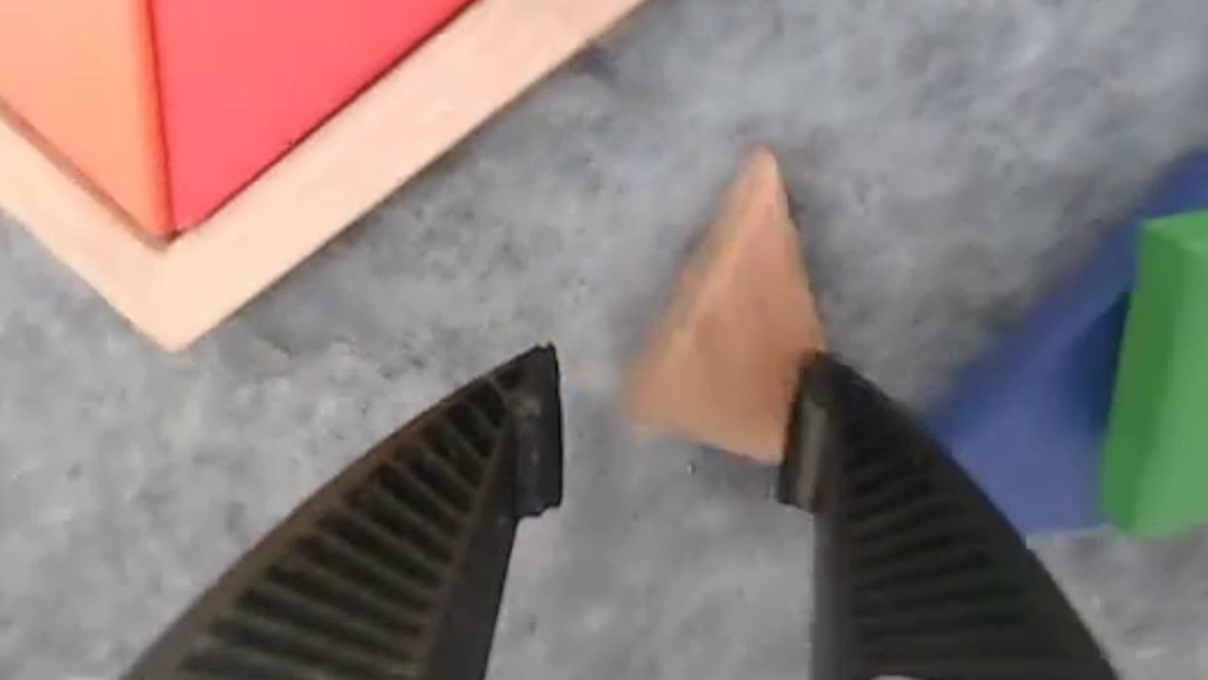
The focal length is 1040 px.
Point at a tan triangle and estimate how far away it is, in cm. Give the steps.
Pixel: (729, 320)
Opposite edges: (693, 442), (789, 198)
Size in the image = √((789 − 693)² + (442 − 198)²) = 262 px
True size ≈ 3.2 cm
Depth = focal length × true size / size in the image = 1040 × 3.2 / 262 = 12.7 cm
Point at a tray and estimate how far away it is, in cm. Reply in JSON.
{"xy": [506, 35], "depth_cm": 10.4}
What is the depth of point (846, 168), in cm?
11.9
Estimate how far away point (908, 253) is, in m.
0.124
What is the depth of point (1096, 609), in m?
0.149
